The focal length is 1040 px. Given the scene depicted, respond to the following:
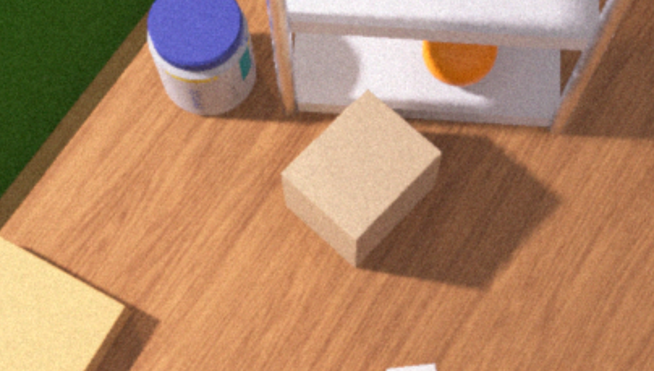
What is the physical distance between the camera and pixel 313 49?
0.872 m

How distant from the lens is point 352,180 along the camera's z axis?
2.520 ft

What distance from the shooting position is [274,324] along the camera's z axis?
812mm

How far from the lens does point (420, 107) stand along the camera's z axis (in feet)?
2.799

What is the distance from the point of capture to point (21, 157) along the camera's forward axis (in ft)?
5.268

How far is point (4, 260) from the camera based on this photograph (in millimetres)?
808

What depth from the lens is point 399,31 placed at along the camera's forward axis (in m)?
0.728

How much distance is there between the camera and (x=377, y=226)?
778 mm

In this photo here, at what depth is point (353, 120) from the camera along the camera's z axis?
784 mm

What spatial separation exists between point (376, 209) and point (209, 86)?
0.552ft

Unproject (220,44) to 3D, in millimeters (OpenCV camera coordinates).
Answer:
(-80, -106, 788)

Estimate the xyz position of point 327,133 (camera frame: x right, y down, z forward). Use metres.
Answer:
(0.001, -0.039, 0.781)

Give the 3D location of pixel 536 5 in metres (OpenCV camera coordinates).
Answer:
(0.147, -0.126, 0.727)
